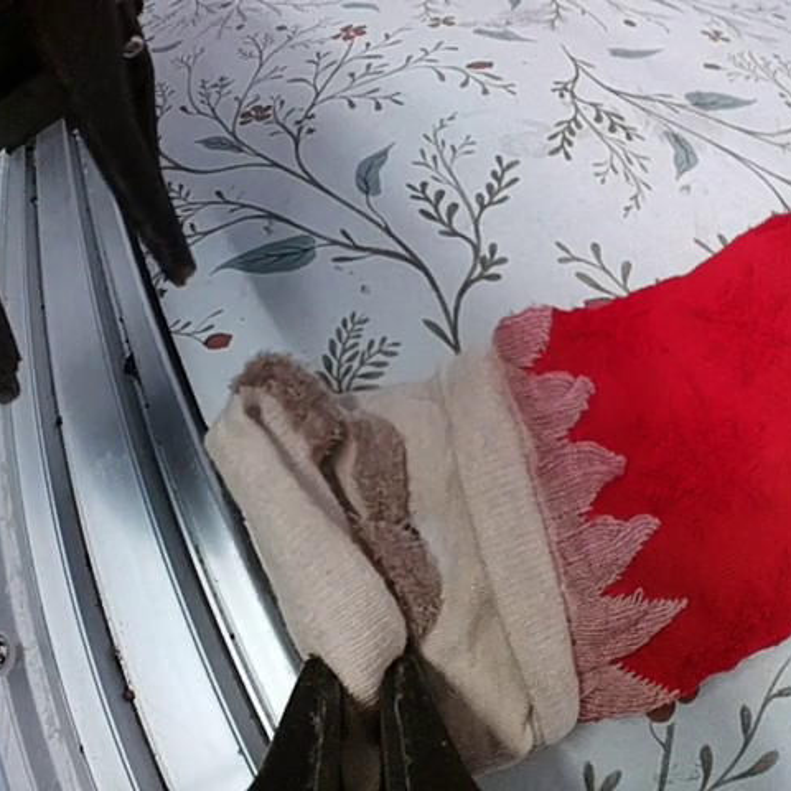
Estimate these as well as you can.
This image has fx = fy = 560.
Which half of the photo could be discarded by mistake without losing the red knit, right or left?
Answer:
Left.
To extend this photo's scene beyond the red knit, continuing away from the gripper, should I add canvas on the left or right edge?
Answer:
Right.
